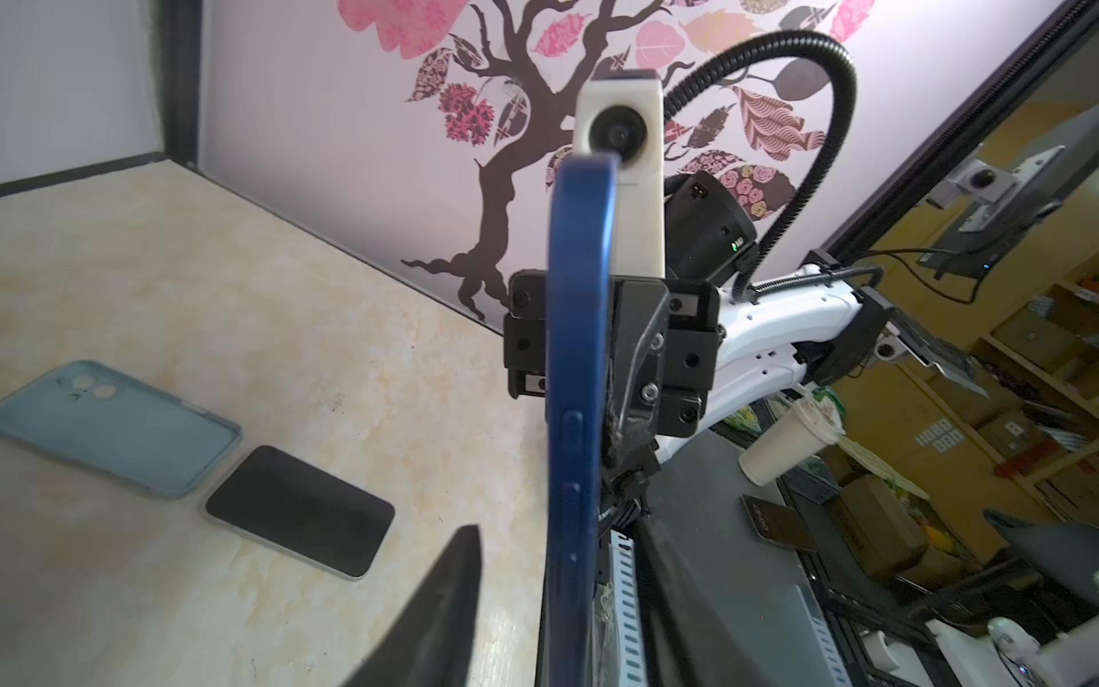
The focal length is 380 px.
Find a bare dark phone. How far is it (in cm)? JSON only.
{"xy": [300, 512], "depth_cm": 35.8}
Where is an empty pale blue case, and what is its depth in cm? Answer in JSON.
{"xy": [113, 426], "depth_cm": 33.4}
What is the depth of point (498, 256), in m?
0.722
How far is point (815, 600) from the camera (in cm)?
66.1
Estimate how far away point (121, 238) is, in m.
0.466
